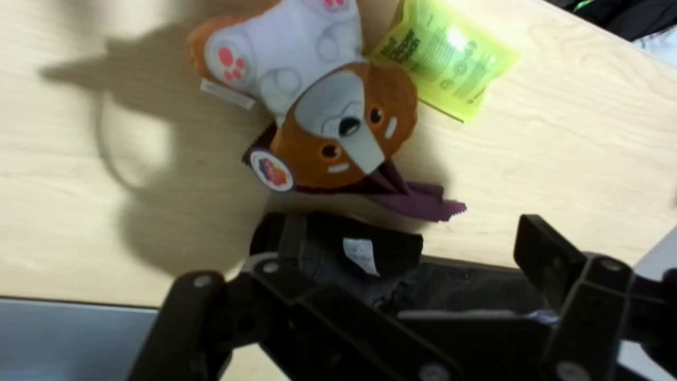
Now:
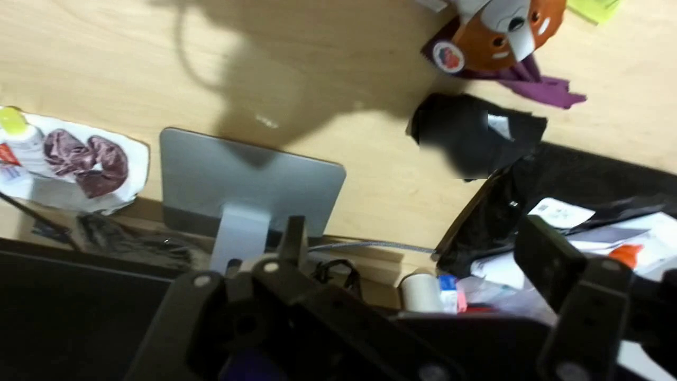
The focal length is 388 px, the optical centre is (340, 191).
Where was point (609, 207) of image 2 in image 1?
hidden
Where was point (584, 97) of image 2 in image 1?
[463, 206]
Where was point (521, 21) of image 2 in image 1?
[356, 122]
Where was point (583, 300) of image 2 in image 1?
on the gripper
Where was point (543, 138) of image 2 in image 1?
[425, 254]
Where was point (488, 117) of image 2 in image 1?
[347, 242]
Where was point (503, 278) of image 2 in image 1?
out of view
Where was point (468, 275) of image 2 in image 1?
out of view
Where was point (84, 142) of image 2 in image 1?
out of view
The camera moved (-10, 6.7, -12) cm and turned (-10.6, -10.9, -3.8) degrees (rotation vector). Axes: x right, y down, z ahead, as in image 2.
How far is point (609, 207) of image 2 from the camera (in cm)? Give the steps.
Match in image 1: hidden, so can't triangulate
Estimated depth ≈ 53.5 cm
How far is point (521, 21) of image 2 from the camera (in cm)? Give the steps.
Match in image 1: (356, 122)
Lens distortion: small
Corrected for the turn = (356, 122) rotated by (10.6, 10.9, 3.8) degrees = (442, 45)
Disparity in x = 442 − 521 = -79 px
Pixels from centre = 442 − 340 = 102 px
Depth = (focal length × move right − pixels from centre × move ahead) / disparity = (388 × (-10) − 102 × (-12)) / (-79) = (-3880 − (-1224)) / (-79) = -2656 / (-79) = 33.6 cm
